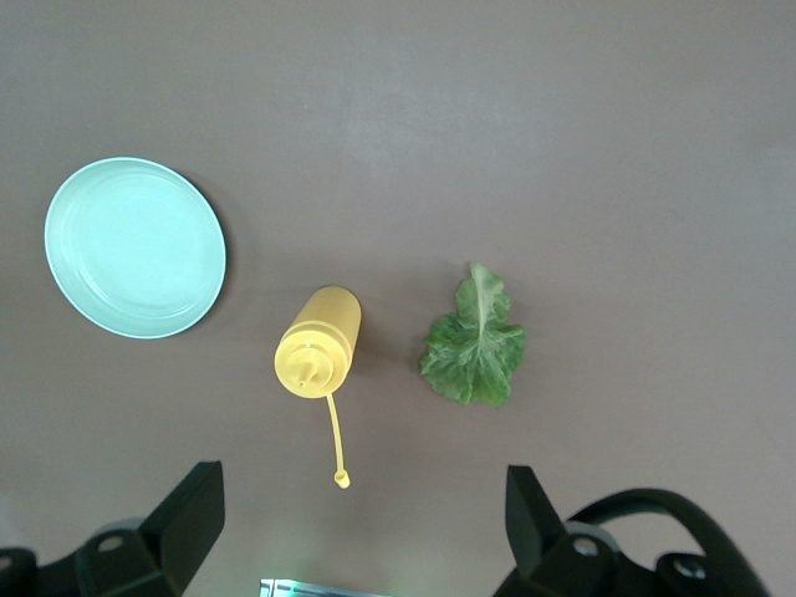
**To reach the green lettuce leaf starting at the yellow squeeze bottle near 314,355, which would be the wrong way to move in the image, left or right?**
Left

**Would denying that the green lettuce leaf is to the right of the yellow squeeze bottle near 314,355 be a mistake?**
Yes

